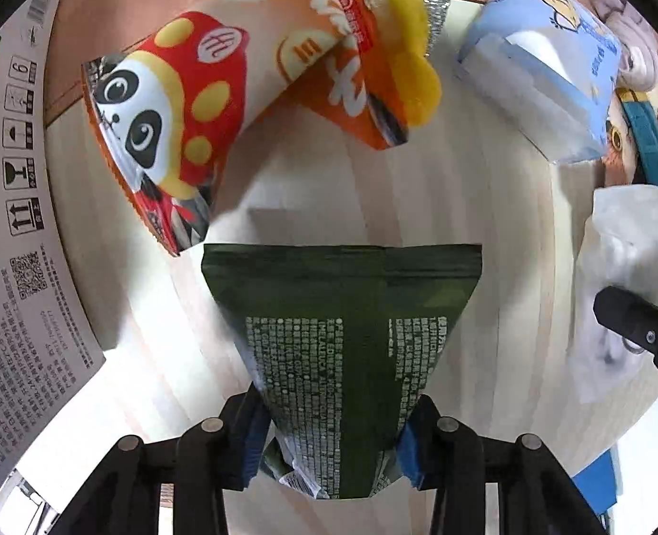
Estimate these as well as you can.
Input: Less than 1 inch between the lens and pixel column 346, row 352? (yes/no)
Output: No.
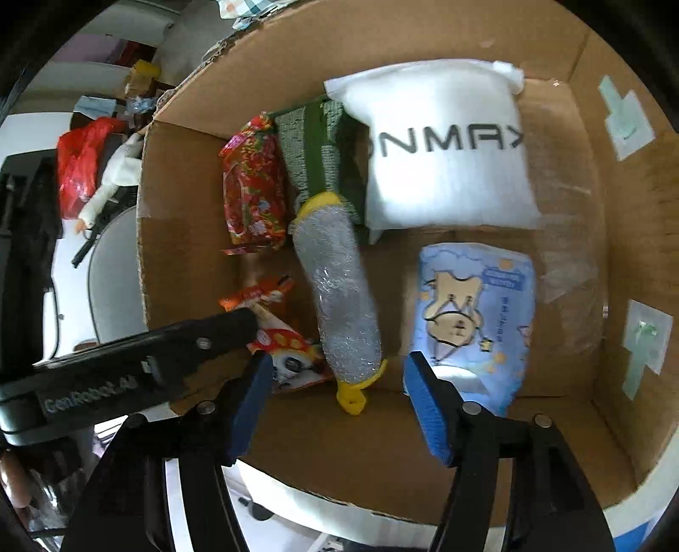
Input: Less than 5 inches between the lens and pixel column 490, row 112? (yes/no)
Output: Yes.
